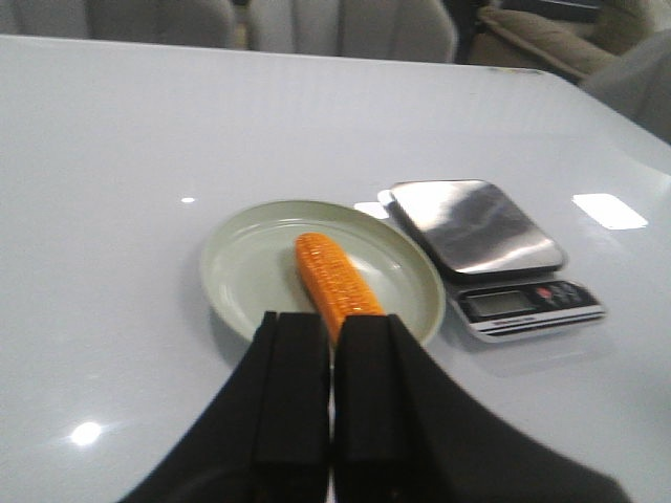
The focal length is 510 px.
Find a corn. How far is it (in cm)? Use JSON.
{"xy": [333, 277], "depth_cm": 39.3}
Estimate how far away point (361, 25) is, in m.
1.20
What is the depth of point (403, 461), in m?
0.08
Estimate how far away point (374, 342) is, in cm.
10.4
